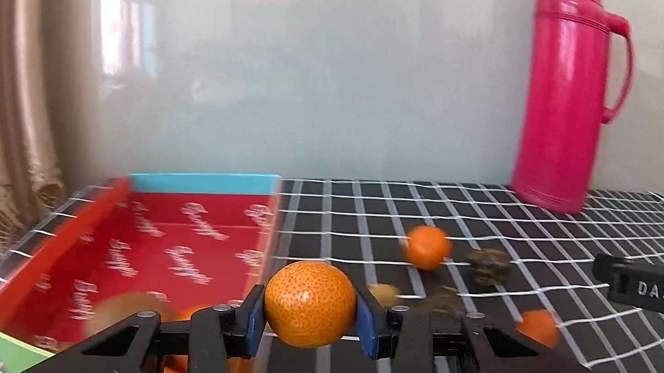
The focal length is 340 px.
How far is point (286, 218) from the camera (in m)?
0.377
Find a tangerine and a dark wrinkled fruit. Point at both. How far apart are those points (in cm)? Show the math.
Tangerine: pixel (309, 309), depth ≈ 11.3 cm
Dark wrinkled fruit: pixel (487, 266), depth ≈ 26.0 cm
Offset across the image ≈ 15.0 cm
Depth offset = 26.0 − 11.3 = 14.7 cm
Straight-line distance = √(offset across the image² + depth offset²) = √(15.0² + 14.7²) = 21.0 cm
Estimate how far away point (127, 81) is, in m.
0.467
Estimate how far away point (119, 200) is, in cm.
31.6
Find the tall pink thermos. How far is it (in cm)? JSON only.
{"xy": [567, 88], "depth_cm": 34.5}
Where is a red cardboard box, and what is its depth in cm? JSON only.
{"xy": [201, 225], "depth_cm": 34.8}
